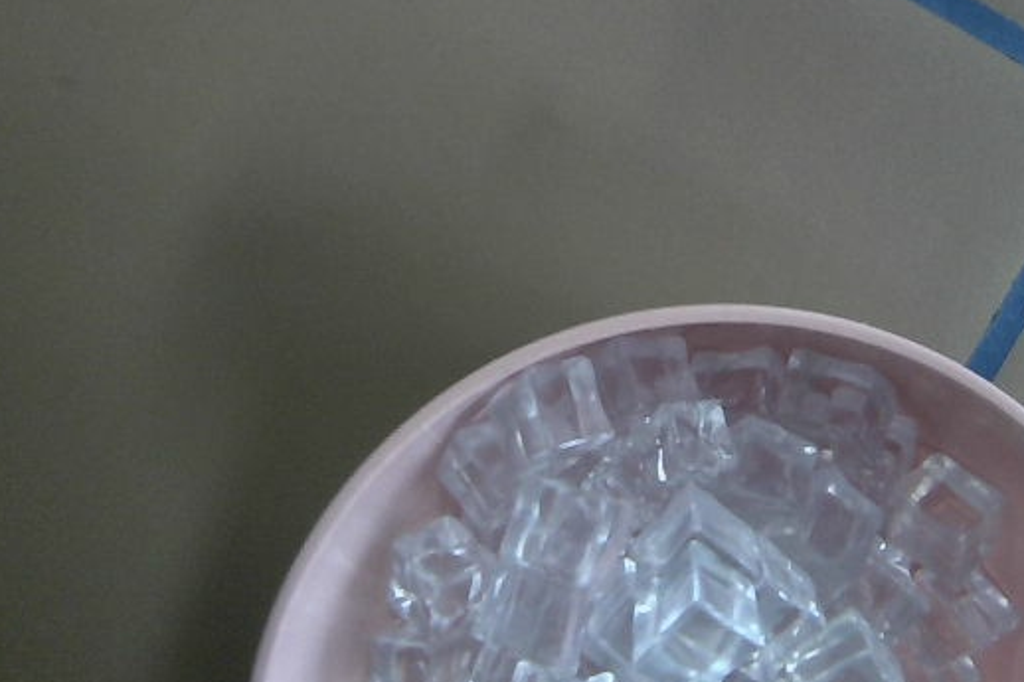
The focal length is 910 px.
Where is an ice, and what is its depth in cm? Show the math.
Position in the image: (945, 516)
Edges: (901, 482), (986, 552)
Apparent size = √((986 - 901)² + (552 - 482)²) = 110 px
Actual size ≈ 3.0 cm
Distance = focal length · actual size / apparent size = 910 · 3.0 / 110 = 24.8 cm
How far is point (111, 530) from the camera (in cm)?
28.7
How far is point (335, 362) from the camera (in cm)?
28.5
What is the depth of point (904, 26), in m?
0.283
